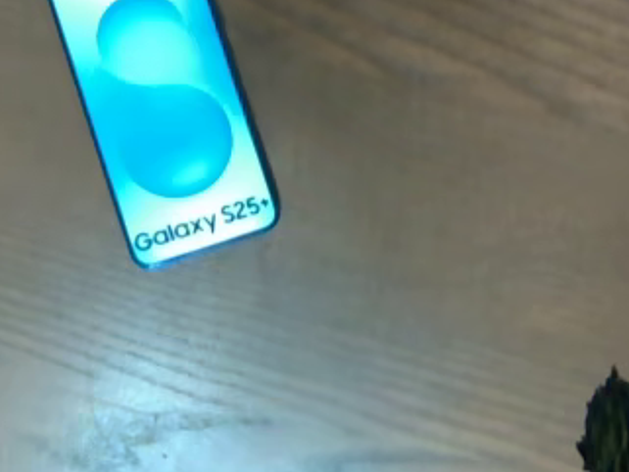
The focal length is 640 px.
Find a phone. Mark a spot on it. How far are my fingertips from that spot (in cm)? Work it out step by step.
Where the fingertips would meet: at (279, 412), depth ≈ 9.5 cm
Phone: at (185, 163), depth ≈ 30.7 cm
Forward = object depth − fingertip depth = 30.7 − 9.5 = 21.2 cm
Right of the fingertips ≈ -4.8 cm
Down from the fingertips ≈ -4.5 cm
Distance = √(forward² + right² + down²) = √(21.2² + (-4.8)² + (-4.5)²) = 22.2 cm
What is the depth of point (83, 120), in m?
0.315
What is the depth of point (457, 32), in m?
0.323
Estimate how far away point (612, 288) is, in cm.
32.4
